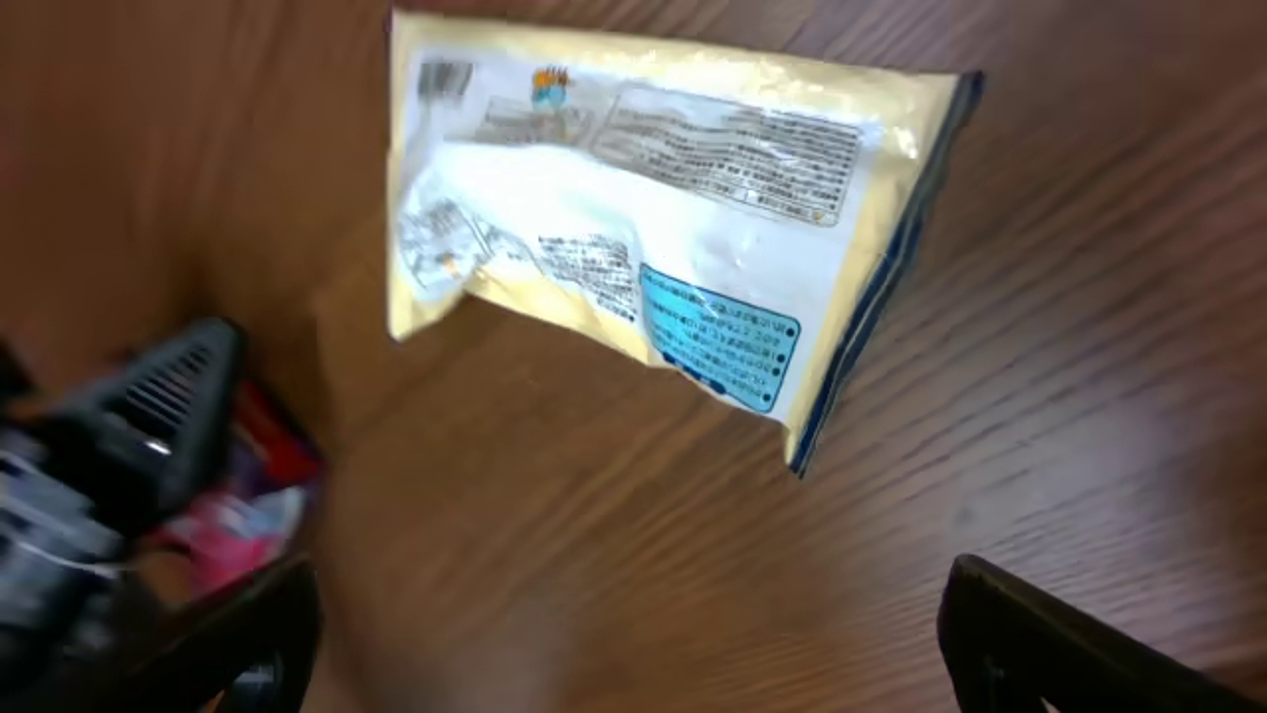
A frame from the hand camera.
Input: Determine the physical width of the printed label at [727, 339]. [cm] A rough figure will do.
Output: 3 cm
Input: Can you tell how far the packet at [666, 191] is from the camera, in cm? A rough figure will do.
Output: I'd say 21 cm.
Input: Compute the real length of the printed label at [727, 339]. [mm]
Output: around 52 mm
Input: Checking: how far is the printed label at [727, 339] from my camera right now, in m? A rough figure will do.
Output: The camera is 0.21 m from the printed label at [727, 339].
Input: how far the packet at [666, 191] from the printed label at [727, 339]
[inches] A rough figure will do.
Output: I'd say 2 in.
